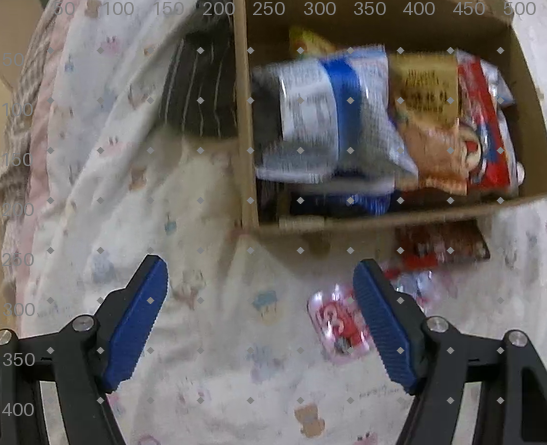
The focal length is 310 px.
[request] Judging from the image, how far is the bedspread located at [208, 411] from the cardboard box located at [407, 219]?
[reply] Between the bedspread located at [208, 411] and the cardboard box located at [407, 219], the distance is 19.0 cm.
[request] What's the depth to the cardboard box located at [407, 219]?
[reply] The cardboard box located at [407, 219] is at a depth of 17.0 cm.
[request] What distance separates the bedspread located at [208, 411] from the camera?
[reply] The bedspread located at [208, 411] is at a depth of 19.3 cm.
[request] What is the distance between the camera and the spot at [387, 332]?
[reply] The spot at [387, 332] lies at roughly 8.3 cm from the camera.
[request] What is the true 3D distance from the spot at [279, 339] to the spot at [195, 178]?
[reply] The spot at [279, 339] and the spot at [195, 178] are 14.8 cm apart.
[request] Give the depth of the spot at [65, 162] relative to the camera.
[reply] From the lens, the spot at [65, 162] is about 23.1 cm away.
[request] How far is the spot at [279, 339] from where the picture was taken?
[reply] The distance from the camera to the spot at [279, 339] is 21.7 cm.
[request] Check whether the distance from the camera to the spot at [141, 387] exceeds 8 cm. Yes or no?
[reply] Yes.
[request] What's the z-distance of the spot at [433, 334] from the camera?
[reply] Looking through the camera, the spot at [433, 334] is about 7.1 cm away.
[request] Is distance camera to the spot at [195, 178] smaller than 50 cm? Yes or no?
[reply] Yes.
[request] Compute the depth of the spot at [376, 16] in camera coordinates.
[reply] From the look of it, the spot at [376, 16] is 21.7 cm from the camera.
